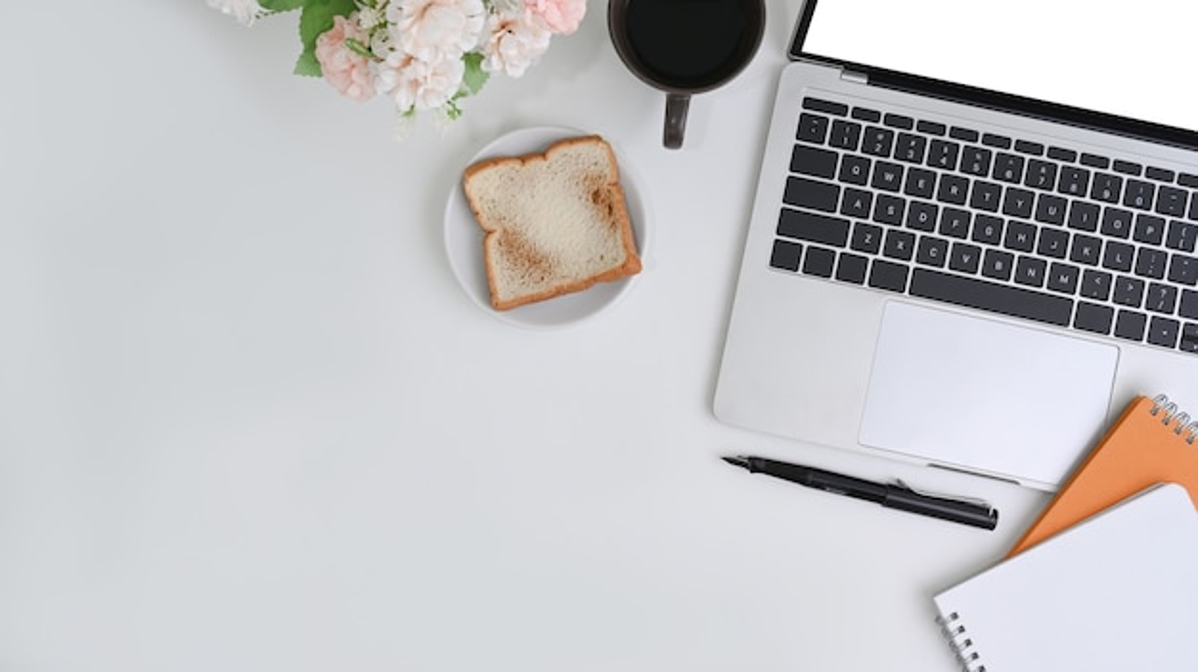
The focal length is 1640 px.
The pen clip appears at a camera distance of 95.1 centimeters.
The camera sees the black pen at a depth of 94.2 centimeters.
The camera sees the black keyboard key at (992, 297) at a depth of 92.9 centimeters.
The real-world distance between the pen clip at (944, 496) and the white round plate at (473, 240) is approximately 31.0 centimeters.
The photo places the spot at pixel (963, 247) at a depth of 92.8 centimeters.
